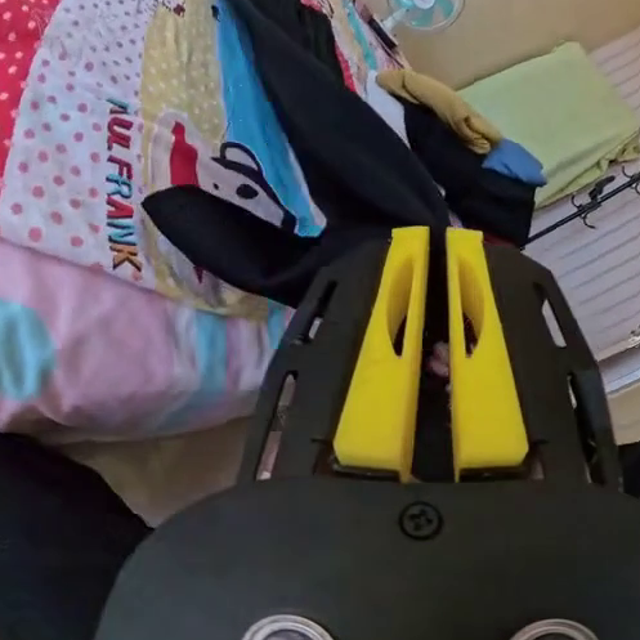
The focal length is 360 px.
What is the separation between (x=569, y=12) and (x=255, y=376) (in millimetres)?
2672

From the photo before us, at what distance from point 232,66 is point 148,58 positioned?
0.148 meters

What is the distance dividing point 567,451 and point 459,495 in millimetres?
24

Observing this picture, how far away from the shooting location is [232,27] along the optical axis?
0.453 meters

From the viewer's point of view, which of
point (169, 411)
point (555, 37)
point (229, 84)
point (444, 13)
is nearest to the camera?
point (169, 411)

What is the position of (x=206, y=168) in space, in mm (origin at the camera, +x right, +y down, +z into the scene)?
(-119, -142, 342)

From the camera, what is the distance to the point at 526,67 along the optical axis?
1.736m

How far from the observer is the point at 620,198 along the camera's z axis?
1.714 m

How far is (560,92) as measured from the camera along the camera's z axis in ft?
5.374

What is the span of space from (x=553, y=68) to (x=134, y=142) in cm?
259.8

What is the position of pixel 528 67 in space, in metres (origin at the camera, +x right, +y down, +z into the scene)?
(1.305, -1.666, 1.727)

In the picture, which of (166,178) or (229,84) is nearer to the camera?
(166,178)

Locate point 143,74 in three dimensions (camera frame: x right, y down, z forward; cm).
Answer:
(-20.3, -23.2, 31.0)

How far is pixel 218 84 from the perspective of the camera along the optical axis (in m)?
0.399

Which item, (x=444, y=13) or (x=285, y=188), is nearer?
(x=285, y=188)

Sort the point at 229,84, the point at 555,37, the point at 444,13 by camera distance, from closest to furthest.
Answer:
1. the point at 229,84
2. the point at 444,13
3. the point at 555,37

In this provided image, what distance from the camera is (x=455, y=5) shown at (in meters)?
1.096

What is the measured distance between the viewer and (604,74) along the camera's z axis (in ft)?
5.303

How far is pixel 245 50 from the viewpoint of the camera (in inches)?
17.93

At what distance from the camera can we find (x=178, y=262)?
11.52 inches

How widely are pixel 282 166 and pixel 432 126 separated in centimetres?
50.4

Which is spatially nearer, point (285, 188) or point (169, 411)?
point (169, 411)

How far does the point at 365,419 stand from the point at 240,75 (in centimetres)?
51.6
